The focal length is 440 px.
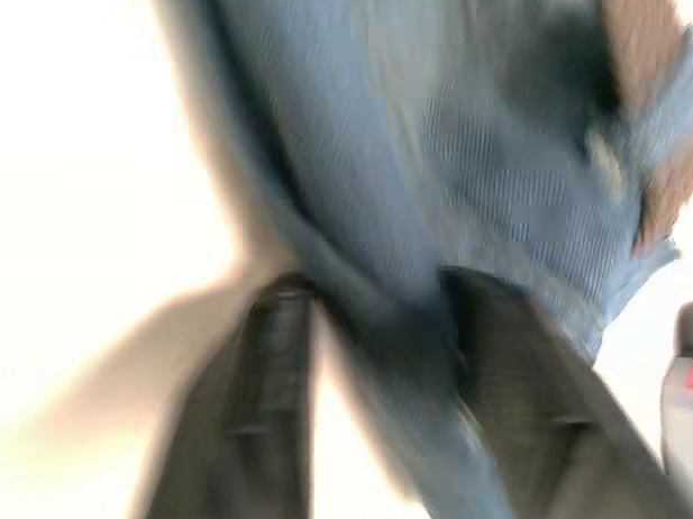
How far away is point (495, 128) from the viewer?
12.0 cm

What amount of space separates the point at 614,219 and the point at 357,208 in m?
0.079

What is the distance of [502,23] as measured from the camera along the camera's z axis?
12.3 cm

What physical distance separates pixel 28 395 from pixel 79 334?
12 mm

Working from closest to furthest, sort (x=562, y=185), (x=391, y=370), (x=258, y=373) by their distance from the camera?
(x=258, y=373)
(x=391, y=370)
(x=562, y=185)

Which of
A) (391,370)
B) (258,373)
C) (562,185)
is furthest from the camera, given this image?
(562,185)

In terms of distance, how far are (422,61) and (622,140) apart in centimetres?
5.9

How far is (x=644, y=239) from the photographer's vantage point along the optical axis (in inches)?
4.87

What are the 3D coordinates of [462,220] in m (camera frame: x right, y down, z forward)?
(0.029, -0.010, 0.110)

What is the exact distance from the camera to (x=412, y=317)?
83mm

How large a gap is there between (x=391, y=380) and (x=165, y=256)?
5.0 centimetres

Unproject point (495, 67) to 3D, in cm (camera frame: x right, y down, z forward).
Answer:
(4.3, -5.5, 12.3)

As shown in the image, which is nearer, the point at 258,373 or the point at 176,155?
the point at 258,373

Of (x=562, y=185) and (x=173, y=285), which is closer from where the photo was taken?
(x=173, y=285)

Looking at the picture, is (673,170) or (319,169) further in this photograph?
(673,170)

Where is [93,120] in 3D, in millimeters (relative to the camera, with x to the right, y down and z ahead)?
(-44, -24, 76)

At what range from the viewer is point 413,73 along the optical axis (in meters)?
0.108

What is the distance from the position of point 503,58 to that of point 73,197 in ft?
0.376

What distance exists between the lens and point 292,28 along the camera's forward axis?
7.3 centimetres

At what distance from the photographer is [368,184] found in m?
0.082

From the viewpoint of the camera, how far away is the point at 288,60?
7.4 centimetres

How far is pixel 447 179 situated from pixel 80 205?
0.081 m

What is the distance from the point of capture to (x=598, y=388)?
0.200 ft
